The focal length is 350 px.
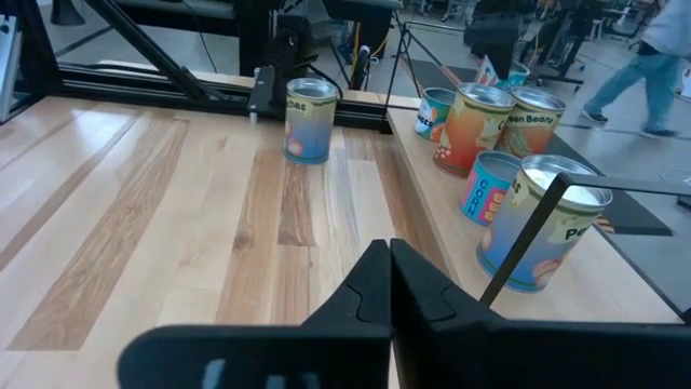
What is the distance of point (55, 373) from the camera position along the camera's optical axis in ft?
0.78

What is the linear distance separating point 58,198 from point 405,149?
40.8 cm

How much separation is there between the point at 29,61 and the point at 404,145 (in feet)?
1.81

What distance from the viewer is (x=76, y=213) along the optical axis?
0.35 meters

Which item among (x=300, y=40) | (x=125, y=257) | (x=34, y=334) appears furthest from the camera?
(x=300, y=40)

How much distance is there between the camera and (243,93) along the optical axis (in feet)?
2.03

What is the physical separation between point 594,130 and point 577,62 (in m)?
1.33

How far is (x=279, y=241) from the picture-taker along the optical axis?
0.37 metres

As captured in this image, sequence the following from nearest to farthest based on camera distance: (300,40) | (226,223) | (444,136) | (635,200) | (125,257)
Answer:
(125,257), (226,223), (444,136), (300,40), (635,200)

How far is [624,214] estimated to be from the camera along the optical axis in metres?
2.11

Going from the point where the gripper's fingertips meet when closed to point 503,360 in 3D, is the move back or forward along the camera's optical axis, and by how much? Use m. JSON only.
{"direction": "back", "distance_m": 0.071}

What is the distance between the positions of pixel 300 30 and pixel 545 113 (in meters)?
0.35

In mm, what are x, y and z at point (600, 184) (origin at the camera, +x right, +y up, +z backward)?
(139, 7, -192)

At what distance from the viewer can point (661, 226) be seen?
6.742 feet

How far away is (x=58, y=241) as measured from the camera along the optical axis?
12.72 inches

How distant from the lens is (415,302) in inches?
2.74

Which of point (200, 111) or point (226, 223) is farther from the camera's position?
point (200, 111)

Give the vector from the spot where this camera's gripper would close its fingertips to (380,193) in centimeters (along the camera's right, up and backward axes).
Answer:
(3.1, 2.3, -35.7)

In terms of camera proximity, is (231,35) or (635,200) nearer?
(231,35)

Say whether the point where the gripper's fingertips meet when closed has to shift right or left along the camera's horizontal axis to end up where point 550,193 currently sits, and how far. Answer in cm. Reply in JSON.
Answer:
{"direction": "right", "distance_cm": 10.5}

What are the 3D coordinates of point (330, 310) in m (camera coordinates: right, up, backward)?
(-0.003, -0.020, -0.063)

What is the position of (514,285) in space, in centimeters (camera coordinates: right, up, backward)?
(14.4, -7.7, -30.4)

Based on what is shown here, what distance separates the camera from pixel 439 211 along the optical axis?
0.38m

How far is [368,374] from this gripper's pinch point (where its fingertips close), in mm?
73

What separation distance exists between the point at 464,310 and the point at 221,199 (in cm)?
38.4

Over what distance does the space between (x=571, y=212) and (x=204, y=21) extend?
95.3 cm

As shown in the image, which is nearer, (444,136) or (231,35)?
(444,136)
